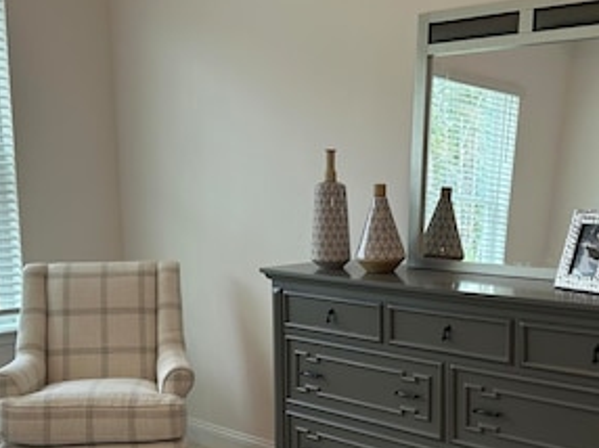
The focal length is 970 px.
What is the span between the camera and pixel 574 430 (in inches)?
108

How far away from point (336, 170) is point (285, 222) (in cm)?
42

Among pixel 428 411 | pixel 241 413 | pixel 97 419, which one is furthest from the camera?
pixel 241 413

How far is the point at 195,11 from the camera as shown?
15.3ft

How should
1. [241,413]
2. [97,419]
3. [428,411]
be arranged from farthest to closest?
[241,413] → [97,419] → [428,411]

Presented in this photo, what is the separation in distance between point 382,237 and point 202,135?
1461 mm

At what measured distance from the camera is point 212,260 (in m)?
4.67

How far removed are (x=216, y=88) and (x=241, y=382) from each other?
4.50 feet

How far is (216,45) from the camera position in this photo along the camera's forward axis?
4.56 meters

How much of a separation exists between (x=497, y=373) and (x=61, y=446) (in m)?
1.83

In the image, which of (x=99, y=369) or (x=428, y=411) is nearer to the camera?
(x=428, y=411)

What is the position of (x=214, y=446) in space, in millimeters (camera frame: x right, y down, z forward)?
(-415, 1092, 4668)

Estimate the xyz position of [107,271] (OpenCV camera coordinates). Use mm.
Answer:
(-875, 219, 4447)

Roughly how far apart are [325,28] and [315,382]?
148cm

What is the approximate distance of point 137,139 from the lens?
5049 millimetres

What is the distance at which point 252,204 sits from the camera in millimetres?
4441

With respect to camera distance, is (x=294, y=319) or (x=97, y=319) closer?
(x=294, y=319)

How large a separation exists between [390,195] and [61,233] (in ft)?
6.46

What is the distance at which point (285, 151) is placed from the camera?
426 cm

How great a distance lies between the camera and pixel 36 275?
441 centimetres

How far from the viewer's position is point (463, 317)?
302 centimetres

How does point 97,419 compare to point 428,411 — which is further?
point 97,419

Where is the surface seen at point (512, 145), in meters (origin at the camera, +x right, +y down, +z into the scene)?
(0.75, -0.27, 3.41)
